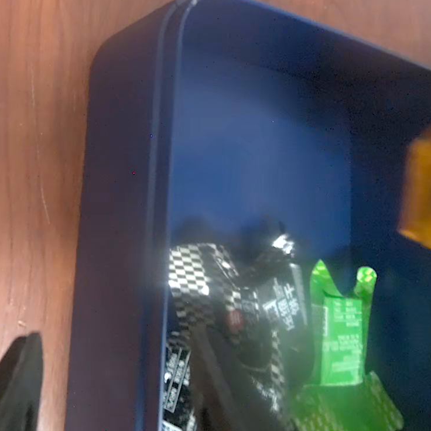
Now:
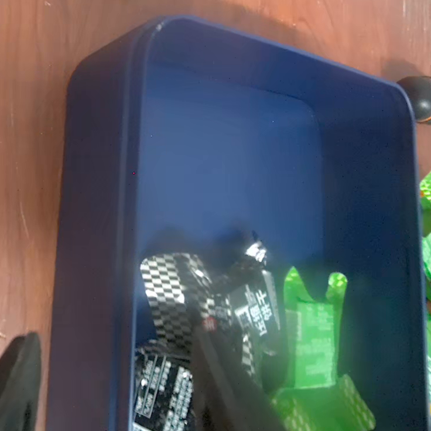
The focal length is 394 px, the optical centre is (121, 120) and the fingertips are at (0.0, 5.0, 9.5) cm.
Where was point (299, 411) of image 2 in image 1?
[325, 408]
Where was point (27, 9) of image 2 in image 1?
out of view
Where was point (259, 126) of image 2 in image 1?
[290, 114]
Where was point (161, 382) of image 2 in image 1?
[186, 376]
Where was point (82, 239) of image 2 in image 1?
[107, 227]
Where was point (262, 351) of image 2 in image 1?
[289, 346]
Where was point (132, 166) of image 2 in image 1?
[165, 151]
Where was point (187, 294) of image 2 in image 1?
[211, 286]
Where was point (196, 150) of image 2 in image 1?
[224, 136]
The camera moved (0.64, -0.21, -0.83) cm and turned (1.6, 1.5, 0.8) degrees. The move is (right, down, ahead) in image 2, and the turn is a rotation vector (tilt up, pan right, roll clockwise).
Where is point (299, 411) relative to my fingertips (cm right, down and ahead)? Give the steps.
Match in image 1: (325, 408)
Lens distortion: small
Corrected for the turn = (325, 408) rotated by (-1.6, -1.5, -0.8) degrees = (320, 418)
Disparity in x = 320 − 299 = 21 px
Pixels from centre = 320 − 121 = 199 px
Depth = (focal length × move right − pixels from centre × move ahead) ÷ disparity = (394 × 0.64 − 199 × (-0.83)) ÷ 21 = (252.16 − (-165.17)) ÷ 21 = 417.33 ÷ 21 = 19.9 cm
Right of the camera ≈ 9.1 cm
Down from the camera ≈ 13.8 cm
From the fingertips = (right, down, depth) − fingertips = (9.1, 13.8, 19.9) − (0.0, 5.0, 9.5) = (9.1, 8.8, 10.4) cm
Between the fingers? no
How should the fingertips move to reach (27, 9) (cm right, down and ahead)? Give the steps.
Match in image 1: out of view, so can't triangulate
Depth by eye ≈ 17.6 cm
Right of the camera ≈ -4.2 cm
Down from the camera ≈ -4.7 cm
From the fingertips = (right, down, depth) − fingertips = (-4.2, -4.7, 17.6) − (0.0, 5.0, 9.5) = (-4.2, -9.7, 8.1) cm
Between the fingers? no
